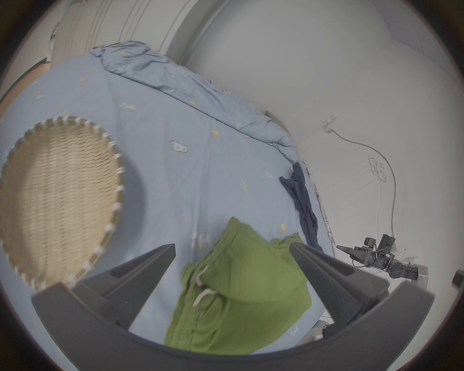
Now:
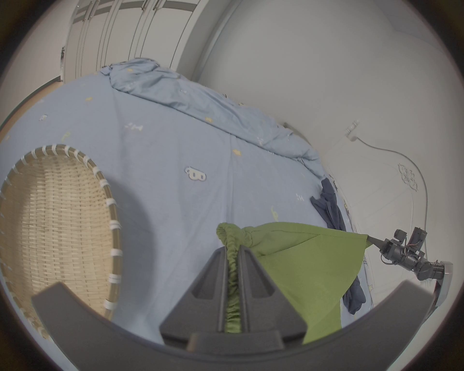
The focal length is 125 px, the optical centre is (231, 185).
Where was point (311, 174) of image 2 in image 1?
[284, 158]
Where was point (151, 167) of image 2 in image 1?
[142, 140]
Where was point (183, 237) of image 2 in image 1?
[167, 192]
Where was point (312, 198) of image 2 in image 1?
[281, 177]
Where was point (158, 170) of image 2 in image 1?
[148, 142]
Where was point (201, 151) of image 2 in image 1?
[184, 129]
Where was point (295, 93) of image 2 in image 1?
[280, 84]
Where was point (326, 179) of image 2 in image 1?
[297, 163]
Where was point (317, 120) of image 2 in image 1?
[299, 112]
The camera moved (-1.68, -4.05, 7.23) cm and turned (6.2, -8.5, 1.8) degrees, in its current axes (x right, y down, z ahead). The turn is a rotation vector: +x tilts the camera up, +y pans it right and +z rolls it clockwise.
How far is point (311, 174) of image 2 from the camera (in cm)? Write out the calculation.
In image 1: (284, 158)
Lens distortion: too large to triangulate
Depth by eye ≈ 73.9 cm
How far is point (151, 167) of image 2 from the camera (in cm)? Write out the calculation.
In image 1: (142, 140)
Lens distortion: too large to triangulate
Depth by eye ≈ 23.4 cm
